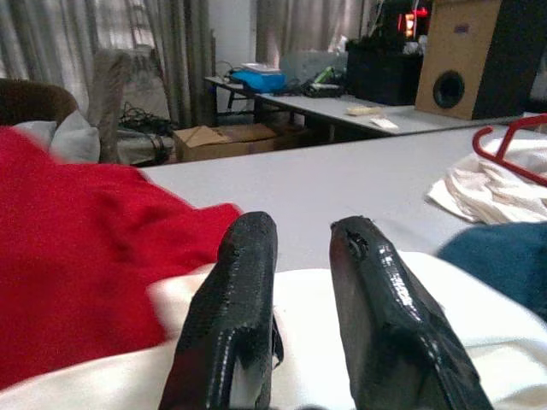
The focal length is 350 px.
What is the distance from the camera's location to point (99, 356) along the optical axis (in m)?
0.149

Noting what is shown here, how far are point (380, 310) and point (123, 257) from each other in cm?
18.8

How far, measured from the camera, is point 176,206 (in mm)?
313

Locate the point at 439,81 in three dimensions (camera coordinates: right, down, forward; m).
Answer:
(0.480, -0.368, 1.049)

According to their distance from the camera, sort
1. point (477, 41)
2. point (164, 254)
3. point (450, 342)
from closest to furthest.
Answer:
point (450, 342) < point (164, 254) < point (477, 41)

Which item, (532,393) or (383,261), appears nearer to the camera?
(383,261)

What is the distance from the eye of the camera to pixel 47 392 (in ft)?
0.417

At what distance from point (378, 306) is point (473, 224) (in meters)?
0.433

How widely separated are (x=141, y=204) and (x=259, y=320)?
24.6 centimetres

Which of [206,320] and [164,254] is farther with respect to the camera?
[164,254]

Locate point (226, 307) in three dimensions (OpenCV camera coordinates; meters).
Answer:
(-0.009, 0.018, 0.062)

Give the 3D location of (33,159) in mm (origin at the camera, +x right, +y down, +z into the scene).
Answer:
(-134, -25, 191)

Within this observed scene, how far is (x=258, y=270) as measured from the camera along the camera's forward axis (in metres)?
0.071

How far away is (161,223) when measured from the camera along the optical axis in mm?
277

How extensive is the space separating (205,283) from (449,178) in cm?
51.0

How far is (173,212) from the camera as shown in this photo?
0.980 ft

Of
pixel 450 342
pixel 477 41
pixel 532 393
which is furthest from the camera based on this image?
pixel 477 41

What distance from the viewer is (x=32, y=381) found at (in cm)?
13.0

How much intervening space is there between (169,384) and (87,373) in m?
0.104

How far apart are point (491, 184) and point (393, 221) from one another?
155 mm

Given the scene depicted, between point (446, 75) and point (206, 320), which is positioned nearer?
point (206, 320)

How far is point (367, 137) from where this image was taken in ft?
2.986

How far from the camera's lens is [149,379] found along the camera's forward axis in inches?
5.40
